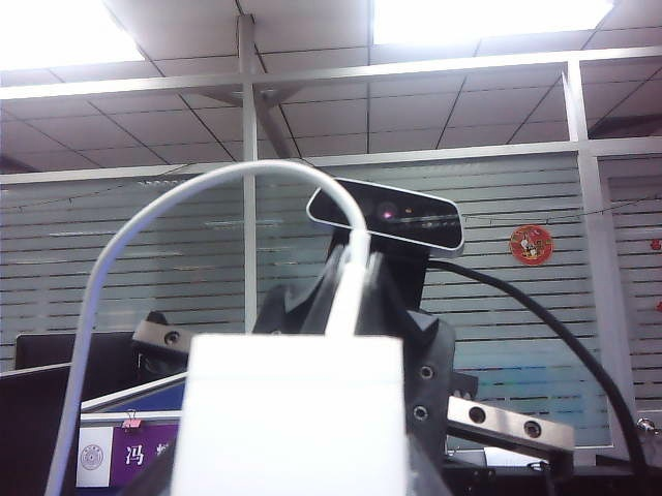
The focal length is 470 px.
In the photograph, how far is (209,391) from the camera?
0.08 meters

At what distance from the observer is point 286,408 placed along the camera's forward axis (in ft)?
0.27

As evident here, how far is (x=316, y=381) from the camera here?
0.08 metres

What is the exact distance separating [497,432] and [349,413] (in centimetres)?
12.8

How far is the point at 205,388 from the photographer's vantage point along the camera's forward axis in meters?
0.08

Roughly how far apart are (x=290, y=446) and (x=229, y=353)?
1.9cm

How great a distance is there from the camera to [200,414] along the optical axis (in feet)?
0.26

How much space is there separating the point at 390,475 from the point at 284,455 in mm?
18

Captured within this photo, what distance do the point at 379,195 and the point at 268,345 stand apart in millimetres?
136

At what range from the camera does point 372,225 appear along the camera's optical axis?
8.07 inches

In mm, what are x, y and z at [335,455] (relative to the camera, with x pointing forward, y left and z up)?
(80, 1, -35)

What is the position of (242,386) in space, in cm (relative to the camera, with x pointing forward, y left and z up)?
(8.3, 1.7, -2.5)

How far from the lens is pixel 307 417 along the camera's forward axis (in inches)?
3.22

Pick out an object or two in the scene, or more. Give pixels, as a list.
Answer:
- thin white Type-C charging cable [143, 217]

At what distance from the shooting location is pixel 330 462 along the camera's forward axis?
0.08 m
